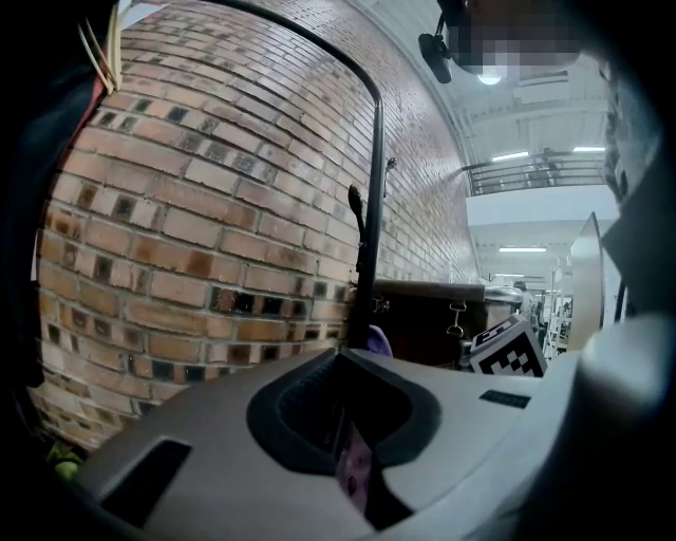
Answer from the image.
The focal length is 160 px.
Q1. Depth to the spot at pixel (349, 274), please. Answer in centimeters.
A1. I'd say 51.8 cm.

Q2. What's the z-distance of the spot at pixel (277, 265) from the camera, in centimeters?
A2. Estimated at 36.7 cm.

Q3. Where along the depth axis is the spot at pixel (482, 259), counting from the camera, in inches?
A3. Roughly 153.5 in from the viewpoint.

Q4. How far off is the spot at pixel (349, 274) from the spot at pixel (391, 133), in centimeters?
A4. 84.1 cm

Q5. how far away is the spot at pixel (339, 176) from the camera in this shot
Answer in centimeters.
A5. 48.1 cm, roughly.

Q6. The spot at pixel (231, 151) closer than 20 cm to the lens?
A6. no

